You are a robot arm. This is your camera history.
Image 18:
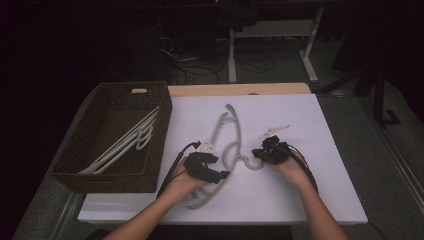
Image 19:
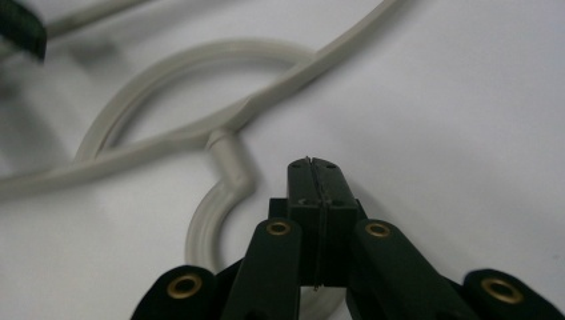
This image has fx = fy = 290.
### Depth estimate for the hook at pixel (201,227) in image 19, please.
12.5 centimetres

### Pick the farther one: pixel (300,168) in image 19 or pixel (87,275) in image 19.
pixel (87,275) in image 19

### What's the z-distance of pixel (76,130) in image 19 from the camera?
15.3 centimetres

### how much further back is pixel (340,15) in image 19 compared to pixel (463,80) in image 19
2.8 centimetres

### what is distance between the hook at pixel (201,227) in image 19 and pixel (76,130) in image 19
9.2 centimetres

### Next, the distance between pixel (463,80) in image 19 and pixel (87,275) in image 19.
19.9 centimetres

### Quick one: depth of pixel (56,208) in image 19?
13.4 centimetres

